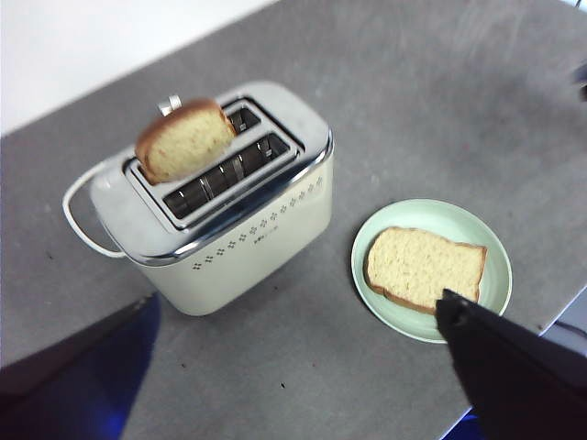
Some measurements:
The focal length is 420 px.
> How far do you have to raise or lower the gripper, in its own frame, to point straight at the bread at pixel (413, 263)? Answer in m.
Move 0.168 meters down.
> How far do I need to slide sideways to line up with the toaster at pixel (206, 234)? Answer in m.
0.088 meters to the left, more or less.
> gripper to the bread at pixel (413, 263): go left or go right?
Right.
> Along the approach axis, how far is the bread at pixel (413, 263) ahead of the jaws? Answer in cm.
Close to 36.9 centimeters.
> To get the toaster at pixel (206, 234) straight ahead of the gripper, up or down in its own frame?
Move the gripper down.
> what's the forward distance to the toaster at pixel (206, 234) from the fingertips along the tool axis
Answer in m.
Estimated 0.246 meters.
